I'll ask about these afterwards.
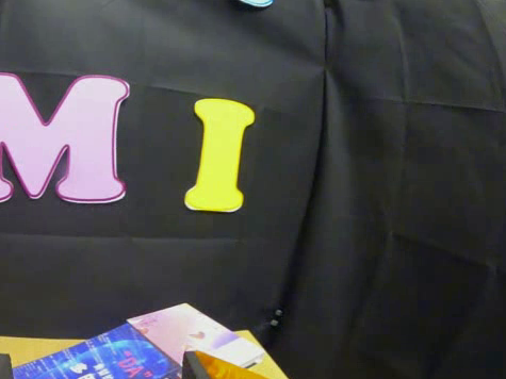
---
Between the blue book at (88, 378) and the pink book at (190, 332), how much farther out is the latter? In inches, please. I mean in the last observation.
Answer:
Something like 6.7 inches.
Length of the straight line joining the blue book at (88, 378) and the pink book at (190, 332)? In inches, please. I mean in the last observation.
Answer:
About 8.5 inches.
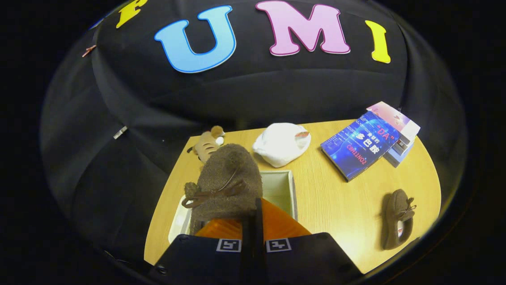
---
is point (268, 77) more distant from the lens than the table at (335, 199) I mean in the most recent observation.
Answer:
yes
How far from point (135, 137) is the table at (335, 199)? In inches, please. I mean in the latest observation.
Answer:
Looks like 41.0 inches.
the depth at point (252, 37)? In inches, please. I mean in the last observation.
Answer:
Approximately 15.6 inches.
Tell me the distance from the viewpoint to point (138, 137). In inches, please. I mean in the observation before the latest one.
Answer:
Roughly 28.2 inches.
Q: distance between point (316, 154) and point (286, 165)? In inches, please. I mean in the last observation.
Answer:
4.5 inches
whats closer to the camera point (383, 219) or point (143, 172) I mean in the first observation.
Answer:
Point (143, 172) is nearer.
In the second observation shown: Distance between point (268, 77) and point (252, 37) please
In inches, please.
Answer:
~7.8 inches
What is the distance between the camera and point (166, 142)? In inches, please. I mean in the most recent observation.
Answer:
It's roughly 31.4 inches from the lens.
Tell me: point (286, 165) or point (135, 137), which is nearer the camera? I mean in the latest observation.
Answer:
Point (286, 165) is closer to the camera.
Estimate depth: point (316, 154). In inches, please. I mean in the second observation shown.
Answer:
18.7 inches from the camera.
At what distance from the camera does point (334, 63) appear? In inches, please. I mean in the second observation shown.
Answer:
It's roughly 17.9 inches from the lens.
